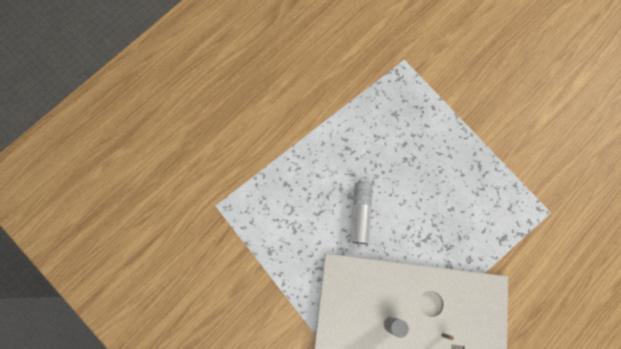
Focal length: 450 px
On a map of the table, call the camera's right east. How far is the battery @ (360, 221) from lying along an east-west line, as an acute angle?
about 84°
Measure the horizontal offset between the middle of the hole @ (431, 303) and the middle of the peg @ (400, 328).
about 2.0 inches
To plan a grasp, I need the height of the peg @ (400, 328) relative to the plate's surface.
about 1.9 inches
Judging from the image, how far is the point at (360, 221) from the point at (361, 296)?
about 3.2 inches
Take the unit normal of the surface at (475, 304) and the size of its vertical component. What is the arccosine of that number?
about 0°
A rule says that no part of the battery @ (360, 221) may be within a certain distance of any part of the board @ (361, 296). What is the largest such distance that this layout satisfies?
about 0.6 inches
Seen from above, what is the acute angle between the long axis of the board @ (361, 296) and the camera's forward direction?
about 83°
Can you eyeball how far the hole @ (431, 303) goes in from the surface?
about 0.3 inches
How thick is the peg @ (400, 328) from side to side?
about 0.7 inches
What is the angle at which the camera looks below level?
about 76°
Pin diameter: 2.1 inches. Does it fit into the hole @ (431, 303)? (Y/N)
N
